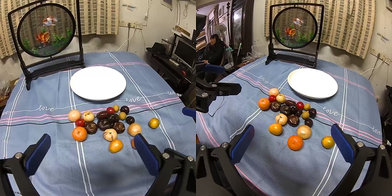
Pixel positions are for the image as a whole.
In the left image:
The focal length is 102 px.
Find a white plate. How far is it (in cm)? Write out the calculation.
Pixel: (98, 83)
Edge pixels: (69, 83), (126, 83)
Span in pixels = 126 - 69 = 57 px
Physical span ≈ 25.6 cm
Distance = focal length × physical span / span in pixels = 102 × 25.6 / 57 = 45.8 cm
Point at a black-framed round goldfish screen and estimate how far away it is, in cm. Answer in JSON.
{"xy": [46, 31], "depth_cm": 36.6}
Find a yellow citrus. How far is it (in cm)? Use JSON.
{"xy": [154, 123], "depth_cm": 30.3}
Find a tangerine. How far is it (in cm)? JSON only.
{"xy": [80, 134], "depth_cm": 29.1}
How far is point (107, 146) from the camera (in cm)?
29.4
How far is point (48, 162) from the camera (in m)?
0.25
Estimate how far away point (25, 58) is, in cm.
96.7
